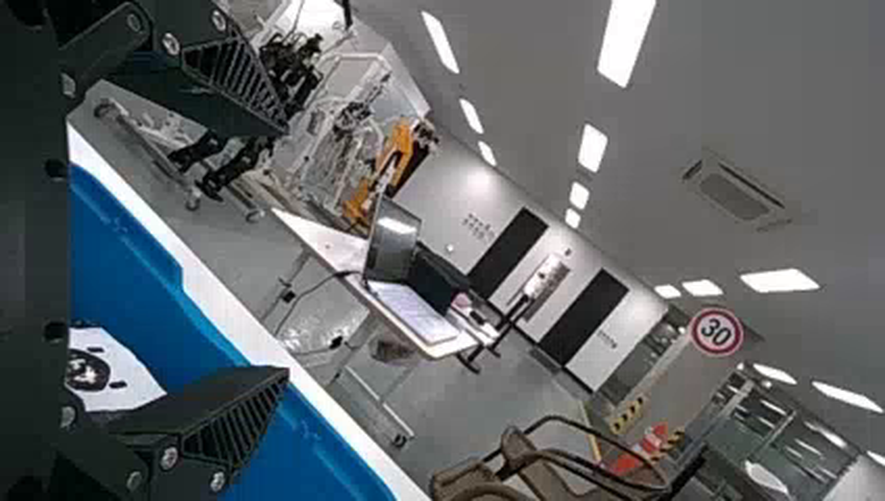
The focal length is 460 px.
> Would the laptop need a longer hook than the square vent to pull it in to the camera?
no
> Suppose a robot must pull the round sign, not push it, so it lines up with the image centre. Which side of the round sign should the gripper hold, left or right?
left
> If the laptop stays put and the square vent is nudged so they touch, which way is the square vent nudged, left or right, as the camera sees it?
left
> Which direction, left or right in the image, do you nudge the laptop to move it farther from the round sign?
left
